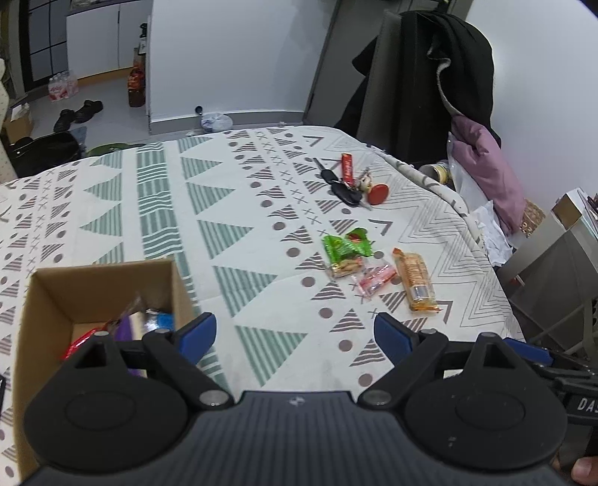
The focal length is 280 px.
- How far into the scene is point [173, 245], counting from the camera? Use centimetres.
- Point [173, 245] lies at roughly 34.4 cm from the camera.
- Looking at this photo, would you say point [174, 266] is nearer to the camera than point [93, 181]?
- yes
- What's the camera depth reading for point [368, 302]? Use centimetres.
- The depth of point [368, 302] is 35.0 cm.
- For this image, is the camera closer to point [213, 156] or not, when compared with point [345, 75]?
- yes
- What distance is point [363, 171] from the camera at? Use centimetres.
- Point [363, 171] has a depth from the camera of 51.9 cm.
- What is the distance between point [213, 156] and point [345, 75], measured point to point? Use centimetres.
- The estimated distance from point [345, 75] to point [213, 156] is 108.5 cm.
